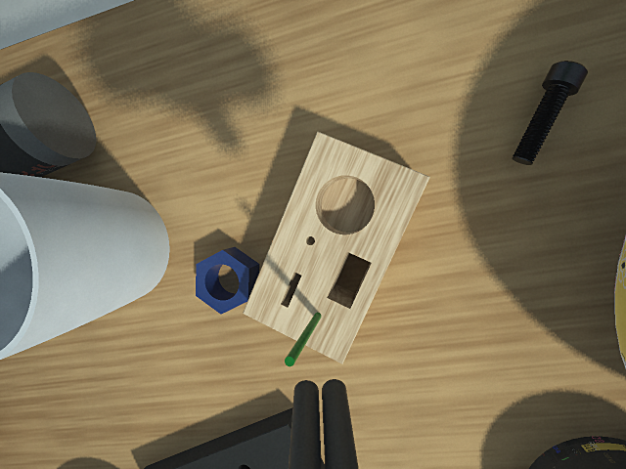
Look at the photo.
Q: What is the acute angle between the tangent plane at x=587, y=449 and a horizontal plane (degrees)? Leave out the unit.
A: 86
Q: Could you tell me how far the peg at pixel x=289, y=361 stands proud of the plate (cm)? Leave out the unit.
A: 6
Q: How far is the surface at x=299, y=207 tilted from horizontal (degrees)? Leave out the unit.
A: 0
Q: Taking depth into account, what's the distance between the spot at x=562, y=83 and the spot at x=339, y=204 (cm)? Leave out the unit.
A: 14
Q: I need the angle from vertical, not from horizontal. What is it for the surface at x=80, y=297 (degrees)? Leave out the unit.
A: 2
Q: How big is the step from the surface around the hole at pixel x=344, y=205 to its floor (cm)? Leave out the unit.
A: 2
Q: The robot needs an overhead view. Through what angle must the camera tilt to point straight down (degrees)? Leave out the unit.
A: 12
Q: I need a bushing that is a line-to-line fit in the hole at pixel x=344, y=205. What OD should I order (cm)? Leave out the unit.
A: 3
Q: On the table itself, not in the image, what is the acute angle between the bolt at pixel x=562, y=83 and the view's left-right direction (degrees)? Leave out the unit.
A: 66
